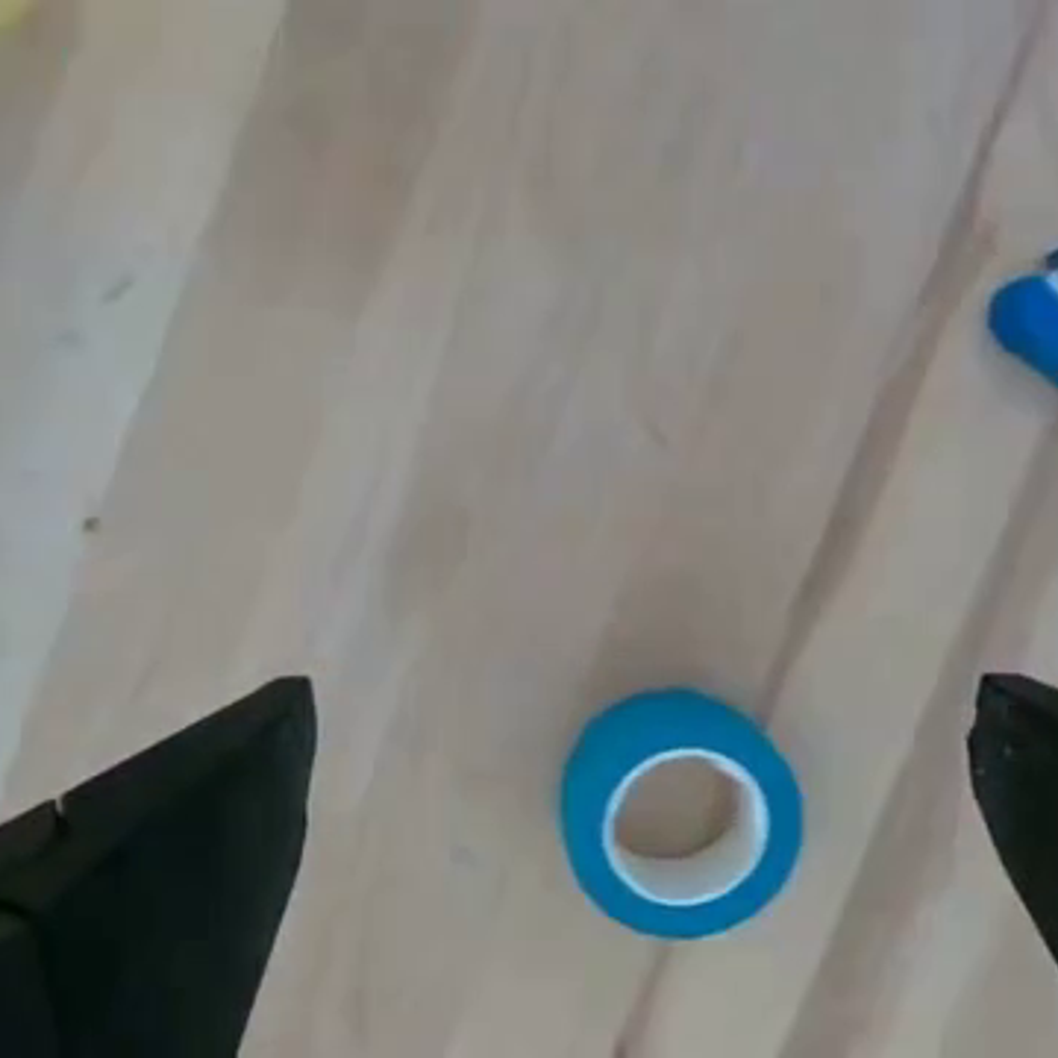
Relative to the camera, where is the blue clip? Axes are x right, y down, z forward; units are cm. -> (13.3, -6.0, 24.6)
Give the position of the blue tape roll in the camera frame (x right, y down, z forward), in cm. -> (3.6, 9.3, 24.6)
